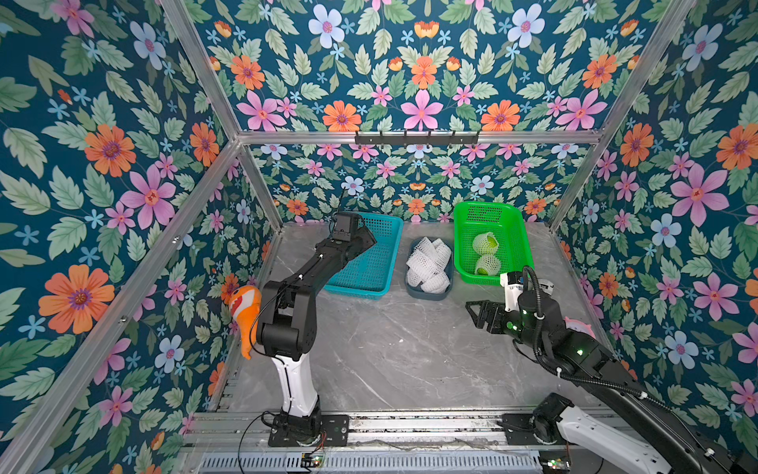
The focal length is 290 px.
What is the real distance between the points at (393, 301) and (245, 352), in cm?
47.7
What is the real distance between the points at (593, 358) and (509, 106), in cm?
73.9
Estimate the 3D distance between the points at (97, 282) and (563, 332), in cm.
88.1
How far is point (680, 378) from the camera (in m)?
0.724
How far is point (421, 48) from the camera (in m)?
0.763
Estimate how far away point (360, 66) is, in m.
0.797
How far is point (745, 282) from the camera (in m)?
0.578
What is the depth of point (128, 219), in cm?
60.2
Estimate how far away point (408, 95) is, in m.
0.859
